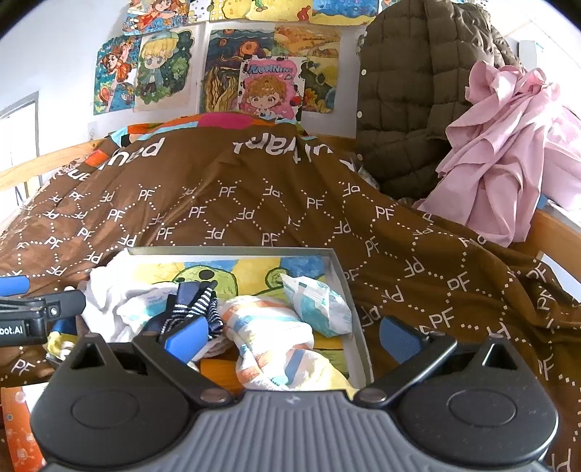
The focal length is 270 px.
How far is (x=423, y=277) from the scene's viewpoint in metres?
0.332

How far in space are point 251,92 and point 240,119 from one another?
0.364 metres

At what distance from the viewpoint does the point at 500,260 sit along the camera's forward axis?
0.817 feet

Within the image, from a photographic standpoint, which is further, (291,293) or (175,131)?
(175,131)

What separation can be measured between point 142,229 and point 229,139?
29.1 cm

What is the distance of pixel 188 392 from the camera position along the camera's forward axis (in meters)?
0.056

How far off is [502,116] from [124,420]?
556 mm

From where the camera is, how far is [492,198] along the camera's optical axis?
310mm

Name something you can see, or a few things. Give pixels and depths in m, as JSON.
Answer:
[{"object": "olive puffer jacket", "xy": [410, 91], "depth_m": 0.541}, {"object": "pastel striped sock", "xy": [269, 327], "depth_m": 0.225}, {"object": "tissue packet", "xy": [316, 301], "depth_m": 0.270}, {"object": "navy striped sock", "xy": [196, 305], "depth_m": 0.245}, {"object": "shallow grey box", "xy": [232, 251], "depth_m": 0.415}, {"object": "pink garment", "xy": [501, 145], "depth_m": 0.294}]

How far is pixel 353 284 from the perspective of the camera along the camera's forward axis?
14.41 inches

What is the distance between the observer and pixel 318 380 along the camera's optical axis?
0.190 m

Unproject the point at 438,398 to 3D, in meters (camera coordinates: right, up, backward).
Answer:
(0.034, -0.034, -0.049)

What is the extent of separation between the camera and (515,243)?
290 millimetres

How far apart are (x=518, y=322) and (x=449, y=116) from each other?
1.434 feet

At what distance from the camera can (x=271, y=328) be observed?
225 millimetres

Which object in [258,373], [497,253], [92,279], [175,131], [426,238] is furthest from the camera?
[175,131]

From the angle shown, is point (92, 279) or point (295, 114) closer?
point (92, 279)

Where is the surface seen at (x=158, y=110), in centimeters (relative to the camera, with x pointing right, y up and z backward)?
(-55.9, 58.2, -89.7)
